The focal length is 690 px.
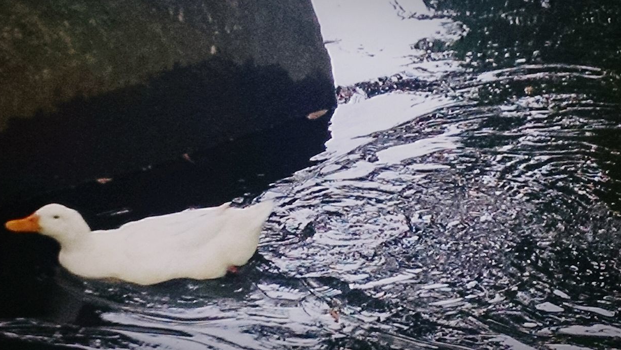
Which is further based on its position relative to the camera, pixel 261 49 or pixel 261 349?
pixel 261 49

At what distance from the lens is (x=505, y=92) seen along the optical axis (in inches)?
223

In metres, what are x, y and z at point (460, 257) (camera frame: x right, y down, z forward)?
(0.75, 0.41, 3.46)

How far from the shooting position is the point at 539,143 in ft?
15.3

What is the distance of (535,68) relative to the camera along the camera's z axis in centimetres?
607

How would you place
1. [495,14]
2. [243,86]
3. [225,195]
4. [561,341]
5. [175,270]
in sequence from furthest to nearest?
[495,14] → [243,86] → [225,195] → [175,270] → [561,341]

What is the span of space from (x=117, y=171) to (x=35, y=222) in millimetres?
1203

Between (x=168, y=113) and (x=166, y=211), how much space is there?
105 centimetres

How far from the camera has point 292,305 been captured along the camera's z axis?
321 centimetres

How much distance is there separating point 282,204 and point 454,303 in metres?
1.37

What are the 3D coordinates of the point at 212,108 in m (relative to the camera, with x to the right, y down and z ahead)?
(-0.74, -0.50, 5.21)

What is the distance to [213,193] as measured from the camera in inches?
174

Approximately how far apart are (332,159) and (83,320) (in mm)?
2131

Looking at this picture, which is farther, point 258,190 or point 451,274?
point 258,190

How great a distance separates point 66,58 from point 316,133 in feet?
6.29

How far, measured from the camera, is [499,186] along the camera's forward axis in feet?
13.5

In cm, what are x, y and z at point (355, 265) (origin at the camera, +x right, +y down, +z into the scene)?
(22, 45, 346)

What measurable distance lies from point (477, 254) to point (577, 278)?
1.57 feet

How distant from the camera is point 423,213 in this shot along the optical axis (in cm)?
389

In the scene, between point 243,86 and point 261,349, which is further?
point 243,86

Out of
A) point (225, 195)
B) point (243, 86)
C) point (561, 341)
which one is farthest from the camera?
point (243, 86)

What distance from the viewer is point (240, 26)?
17.5 ft

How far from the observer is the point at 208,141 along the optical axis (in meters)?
5.22
